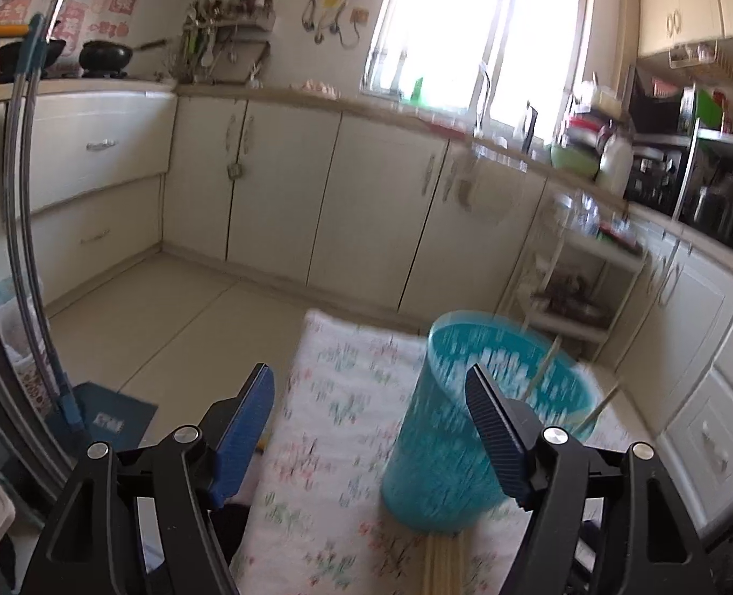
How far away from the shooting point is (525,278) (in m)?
1.04

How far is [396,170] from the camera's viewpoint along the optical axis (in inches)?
40.89

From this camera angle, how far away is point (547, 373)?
0.23 m

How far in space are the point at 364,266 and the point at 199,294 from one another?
2.104ft

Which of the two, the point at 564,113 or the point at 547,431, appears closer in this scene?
the point at 547,431

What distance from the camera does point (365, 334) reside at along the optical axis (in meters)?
0.46

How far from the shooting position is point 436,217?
3.555 feet

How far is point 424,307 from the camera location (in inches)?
49.16

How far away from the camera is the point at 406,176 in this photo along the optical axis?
104.2 cm

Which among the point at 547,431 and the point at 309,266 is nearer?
the point at 547,431

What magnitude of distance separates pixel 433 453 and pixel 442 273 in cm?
102.7

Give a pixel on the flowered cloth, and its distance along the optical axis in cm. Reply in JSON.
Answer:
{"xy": [337, 417], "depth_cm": 32.4}

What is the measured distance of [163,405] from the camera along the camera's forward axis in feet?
2.31

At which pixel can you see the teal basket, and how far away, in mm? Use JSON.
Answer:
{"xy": [445, 450], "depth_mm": 178}

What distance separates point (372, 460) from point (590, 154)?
1.39 m

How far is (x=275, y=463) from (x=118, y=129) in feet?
3.71

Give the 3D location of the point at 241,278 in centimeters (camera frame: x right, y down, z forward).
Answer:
(-52.5, -7.8, 132.0)

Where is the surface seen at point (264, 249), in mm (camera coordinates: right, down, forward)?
(-399, -185, 1245)

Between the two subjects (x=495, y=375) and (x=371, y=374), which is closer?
(x=495, y=375)
